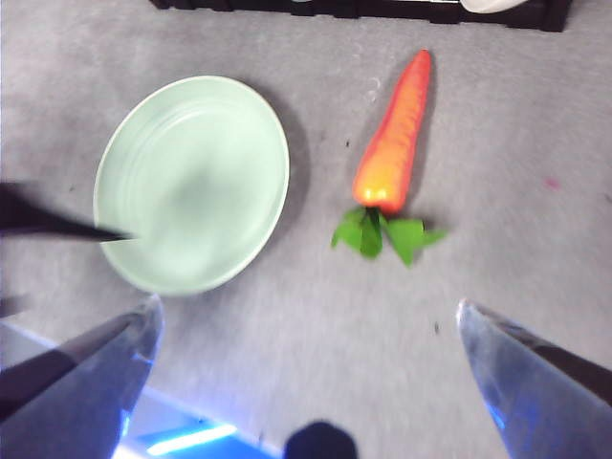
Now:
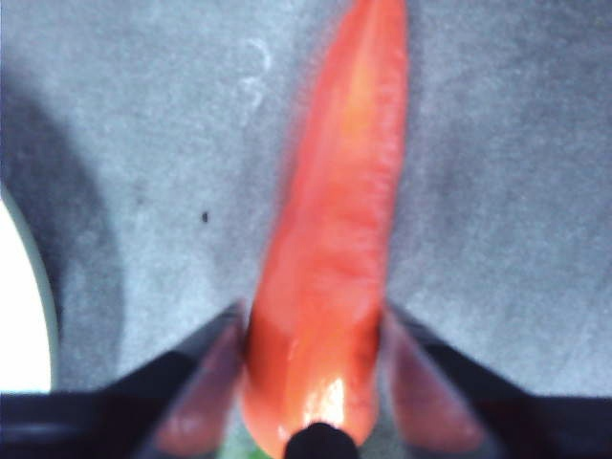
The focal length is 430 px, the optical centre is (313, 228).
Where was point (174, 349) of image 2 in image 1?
on the gripper
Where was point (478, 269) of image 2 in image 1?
[461, 159]
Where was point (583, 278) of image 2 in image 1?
[506, 161]
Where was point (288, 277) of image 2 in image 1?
[381, 142]
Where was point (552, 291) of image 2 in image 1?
[493, 166]
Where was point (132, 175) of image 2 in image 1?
[320, 128]
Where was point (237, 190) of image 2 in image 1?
[362, 132]
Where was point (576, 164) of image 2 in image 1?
[501, 116]
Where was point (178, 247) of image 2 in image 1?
[335, 155]
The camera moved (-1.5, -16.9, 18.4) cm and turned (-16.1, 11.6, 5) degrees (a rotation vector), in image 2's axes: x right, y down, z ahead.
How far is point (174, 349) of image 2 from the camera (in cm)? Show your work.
Same point in image 1: it moves with the camera, so can't triangulate
Depth by eye ≈ 9.7 cm
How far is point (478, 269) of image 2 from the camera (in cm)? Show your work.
Same point in image 1: (461, 159)
Lens distortion: small
Corrected for the turn = (461, 159) rotated by (16.1, -11.6, -5) degrees = (365, 22)
Disparity in y = 22 - 269 = -247 px
Pixels from centre = 22 - 228 = -206 px
Depth = (focal length * move down - pixels from centre * move ahead) / disparity = (430 * (-16.9) - (-206) * 18.4) / (-247) = (-7267 - (-3790.4)) / (-247) = -3476.6 / (-247) = 14.1 cm
